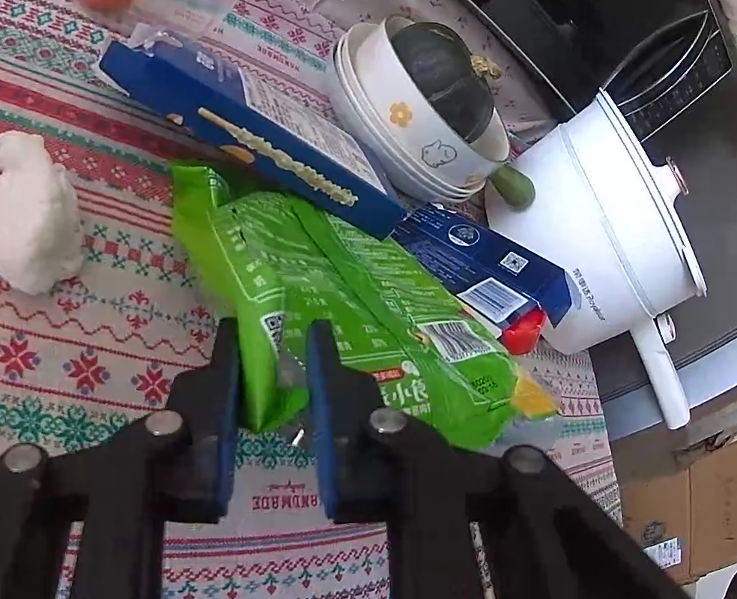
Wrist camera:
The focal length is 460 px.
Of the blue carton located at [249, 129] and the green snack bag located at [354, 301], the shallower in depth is the green snack bag.
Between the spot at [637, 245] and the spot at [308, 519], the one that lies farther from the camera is the spot at [637, 245].
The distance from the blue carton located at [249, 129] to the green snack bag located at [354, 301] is 96mm.
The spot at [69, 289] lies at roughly 155mm from the camera.
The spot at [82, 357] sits 150mm from the camera.
